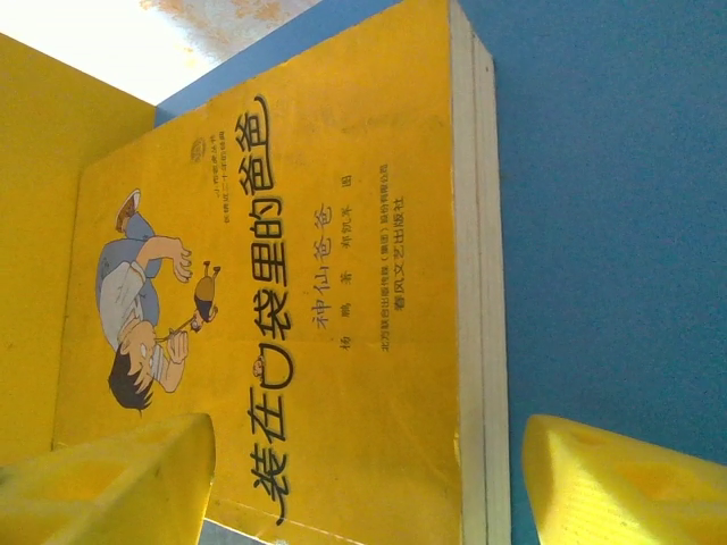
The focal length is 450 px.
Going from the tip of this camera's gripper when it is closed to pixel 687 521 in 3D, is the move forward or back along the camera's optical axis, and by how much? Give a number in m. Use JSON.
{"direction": "back", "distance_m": 0.036}

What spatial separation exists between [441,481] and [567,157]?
0.086m

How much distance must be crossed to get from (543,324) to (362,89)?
0.078 m

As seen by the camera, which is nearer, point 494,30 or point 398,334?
point 398,334

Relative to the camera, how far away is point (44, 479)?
66mm

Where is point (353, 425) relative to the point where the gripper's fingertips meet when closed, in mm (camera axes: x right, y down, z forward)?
(-4, 3, 14)

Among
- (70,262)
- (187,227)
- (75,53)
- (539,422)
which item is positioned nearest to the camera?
(539,422)

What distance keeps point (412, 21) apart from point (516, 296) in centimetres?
7.6

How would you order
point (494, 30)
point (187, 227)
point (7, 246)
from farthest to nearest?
point (7, 246), point (187, 227), point (494, 30)

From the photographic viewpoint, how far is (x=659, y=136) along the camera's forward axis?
104mm

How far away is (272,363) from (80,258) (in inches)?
5.89

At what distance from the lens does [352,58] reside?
0.405 ft

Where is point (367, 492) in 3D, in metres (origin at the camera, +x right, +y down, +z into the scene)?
(0.000, 0.052, 0.103)

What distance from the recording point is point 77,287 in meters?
0.215

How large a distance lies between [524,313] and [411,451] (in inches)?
1.83

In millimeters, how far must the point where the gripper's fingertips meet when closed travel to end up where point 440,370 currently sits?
20

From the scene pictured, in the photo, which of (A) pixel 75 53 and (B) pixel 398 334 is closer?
(B) pixel 398 334

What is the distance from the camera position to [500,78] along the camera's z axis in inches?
5.24

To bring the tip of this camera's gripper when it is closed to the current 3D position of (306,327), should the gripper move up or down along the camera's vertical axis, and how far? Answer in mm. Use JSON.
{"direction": "up", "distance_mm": 19}

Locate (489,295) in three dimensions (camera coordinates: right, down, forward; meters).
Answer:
(0.030, 0.007, 0.111)

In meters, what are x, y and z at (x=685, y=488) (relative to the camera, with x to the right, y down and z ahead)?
(0.049, 0.034, 0.067)

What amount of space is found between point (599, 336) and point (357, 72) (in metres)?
0.093

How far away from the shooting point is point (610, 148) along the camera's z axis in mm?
111

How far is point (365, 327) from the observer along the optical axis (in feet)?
0.359

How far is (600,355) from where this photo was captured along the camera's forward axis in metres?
0.104

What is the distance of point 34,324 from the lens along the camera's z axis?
8.23 inches

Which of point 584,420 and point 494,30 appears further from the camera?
point 494,30
